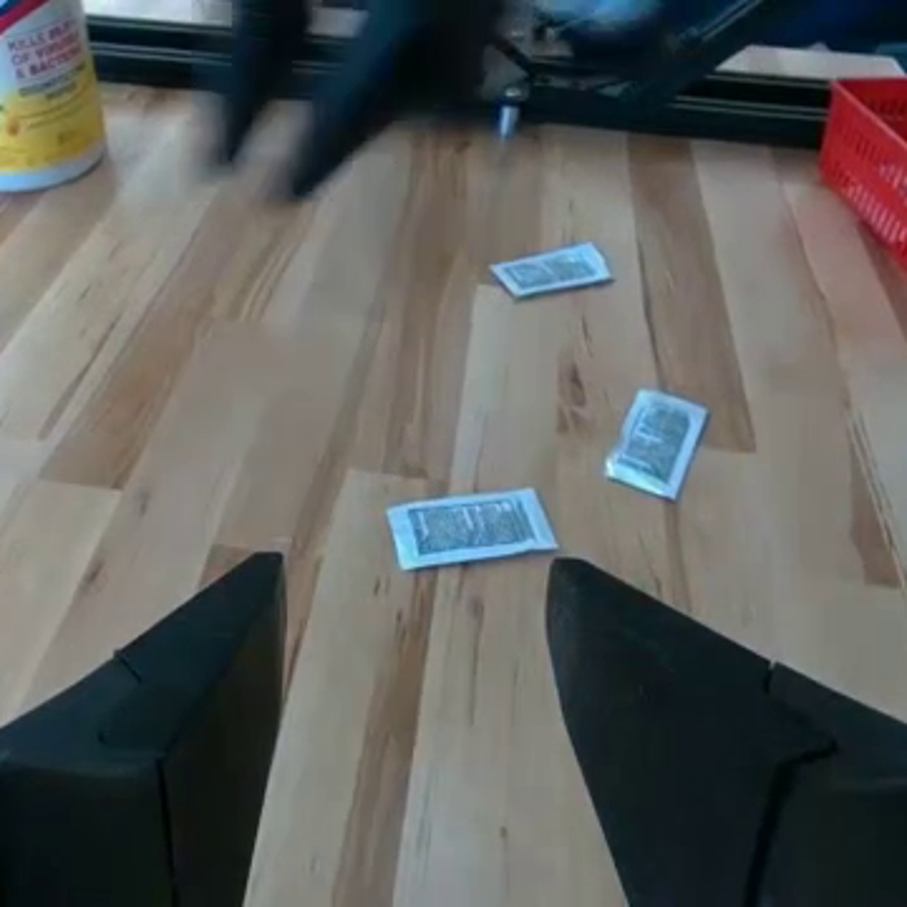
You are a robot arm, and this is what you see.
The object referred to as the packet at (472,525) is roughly 0.062 metres long.
